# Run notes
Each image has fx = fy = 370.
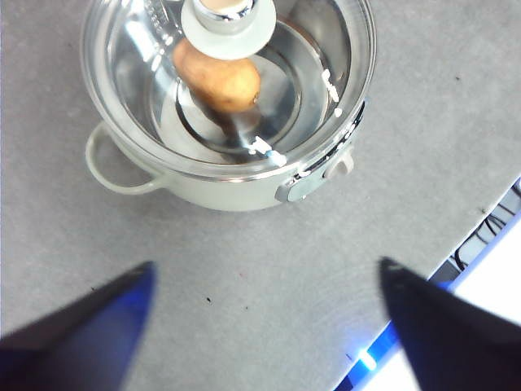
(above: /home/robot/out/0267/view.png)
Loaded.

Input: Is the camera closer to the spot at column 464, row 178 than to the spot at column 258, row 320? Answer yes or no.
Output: no
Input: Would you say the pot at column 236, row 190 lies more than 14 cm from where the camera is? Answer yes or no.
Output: yes
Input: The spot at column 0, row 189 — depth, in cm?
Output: about 43.1 cm
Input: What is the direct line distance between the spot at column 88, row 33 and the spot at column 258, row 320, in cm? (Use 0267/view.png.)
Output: about 30.6 cm
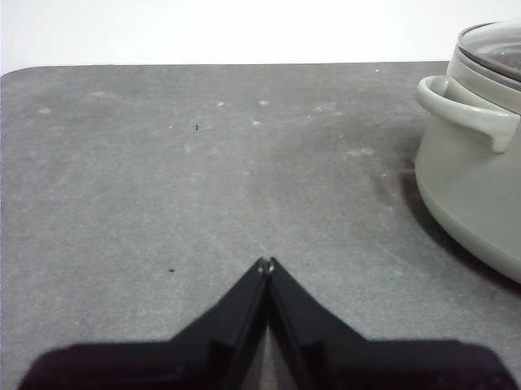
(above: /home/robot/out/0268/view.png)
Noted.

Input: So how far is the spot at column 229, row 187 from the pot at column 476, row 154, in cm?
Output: about 21.1 cm
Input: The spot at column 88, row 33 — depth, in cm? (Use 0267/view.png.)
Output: about 31.2 cm
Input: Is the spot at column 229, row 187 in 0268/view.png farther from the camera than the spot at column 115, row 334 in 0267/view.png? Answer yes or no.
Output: yes
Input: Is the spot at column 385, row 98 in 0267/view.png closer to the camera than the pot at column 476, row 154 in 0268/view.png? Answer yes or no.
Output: no
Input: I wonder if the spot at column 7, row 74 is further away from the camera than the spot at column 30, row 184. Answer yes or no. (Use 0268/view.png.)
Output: yes
